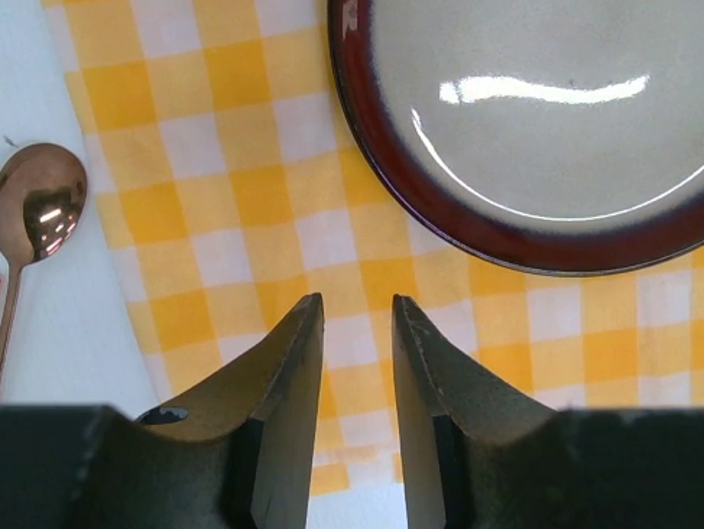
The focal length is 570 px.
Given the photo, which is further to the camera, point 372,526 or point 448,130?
point 372,526

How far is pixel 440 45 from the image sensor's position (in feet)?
0.730

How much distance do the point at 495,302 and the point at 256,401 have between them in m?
0.199

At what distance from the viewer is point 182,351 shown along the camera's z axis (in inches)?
10.87

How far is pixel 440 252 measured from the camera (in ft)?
0.840

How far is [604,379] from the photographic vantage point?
27.3cm

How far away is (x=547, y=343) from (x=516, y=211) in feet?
0.225

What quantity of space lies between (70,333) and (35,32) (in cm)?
14.0

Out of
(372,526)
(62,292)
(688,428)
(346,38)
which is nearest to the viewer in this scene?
(688,428)

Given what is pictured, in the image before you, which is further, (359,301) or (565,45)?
(359,301)

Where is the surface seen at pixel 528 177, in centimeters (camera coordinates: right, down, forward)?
(7.5, -3.7, 23.8)

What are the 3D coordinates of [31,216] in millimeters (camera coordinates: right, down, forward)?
(-146, -22, 258)

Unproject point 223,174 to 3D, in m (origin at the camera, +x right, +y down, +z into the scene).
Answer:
(-0.056, -0.040, 0.249)

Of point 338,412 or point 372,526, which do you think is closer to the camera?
point 338,412

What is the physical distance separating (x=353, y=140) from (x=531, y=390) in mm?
148

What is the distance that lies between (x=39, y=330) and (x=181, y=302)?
7.7cm

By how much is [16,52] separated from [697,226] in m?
0.298

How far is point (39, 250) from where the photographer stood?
0.261 metres

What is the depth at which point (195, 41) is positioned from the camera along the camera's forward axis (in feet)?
0.761

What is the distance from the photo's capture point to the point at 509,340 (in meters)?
0.268

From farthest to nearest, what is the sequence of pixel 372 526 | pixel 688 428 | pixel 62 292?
pixel 372 526
pixel 62 292
pixel 688 428

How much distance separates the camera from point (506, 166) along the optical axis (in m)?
0.237

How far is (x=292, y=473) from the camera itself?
94 mm
